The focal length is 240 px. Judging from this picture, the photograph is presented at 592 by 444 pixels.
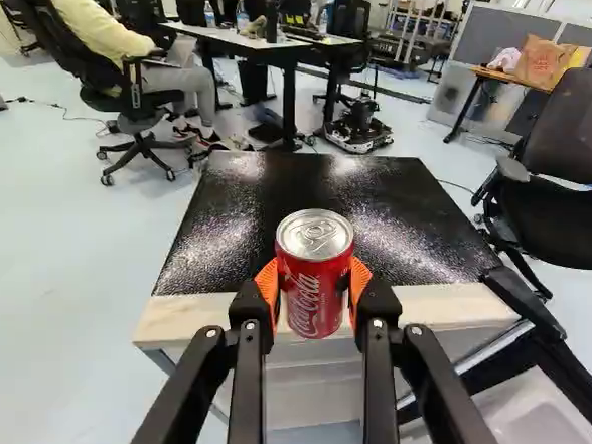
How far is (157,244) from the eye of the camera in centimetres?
133.1

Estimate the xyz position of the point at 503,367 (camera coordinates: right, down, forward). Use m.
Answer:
(0.283, 0.199, 0.296)

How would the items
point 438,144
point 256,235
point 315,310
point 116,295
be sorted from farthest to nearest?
point 438,144 → point 116,295 → point 256,235 → point 315,310

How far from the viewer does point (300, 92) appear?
11.269 ft

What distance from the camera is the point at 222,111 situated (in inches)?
112.16

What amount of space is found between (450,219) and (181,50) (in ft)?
7.10

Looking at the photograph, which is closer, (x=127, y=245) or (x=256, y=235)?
(x=256, y=235)

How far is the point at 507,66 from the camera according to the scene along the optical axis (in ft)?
6.48

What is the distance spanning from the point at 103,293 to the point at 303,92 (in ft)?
10.93

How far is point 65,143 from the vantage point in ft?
6.73

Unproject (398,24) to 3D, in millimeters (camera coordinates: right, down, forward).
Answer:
(2031, -3926, 4619)

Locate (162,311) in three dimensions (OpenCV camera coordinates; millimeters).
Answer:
(-139, 94, 259)

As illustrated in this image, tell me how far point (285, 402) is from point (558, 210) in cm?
136.6

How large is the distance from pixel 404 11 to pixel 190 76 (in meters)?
5.15

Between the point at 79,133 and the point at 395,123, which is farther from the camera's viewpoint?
the point at 395,123

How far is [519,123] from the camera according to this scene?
2.40 meters

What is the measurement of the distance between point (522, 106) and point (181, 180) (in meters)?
3.34

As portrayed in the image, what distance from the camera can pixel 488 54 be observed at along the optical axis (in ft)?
6.97

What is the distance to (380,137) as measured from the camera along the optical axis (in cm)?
226.9

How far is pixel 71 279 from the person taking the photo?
115.7cm

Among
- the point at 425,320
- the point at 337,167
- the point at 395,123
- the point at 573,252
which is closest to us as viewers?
the point at 425,320

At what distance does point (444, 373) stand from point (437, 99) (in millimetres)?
3505

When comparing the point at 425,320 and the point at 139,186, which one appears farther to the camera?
the point at 139,186
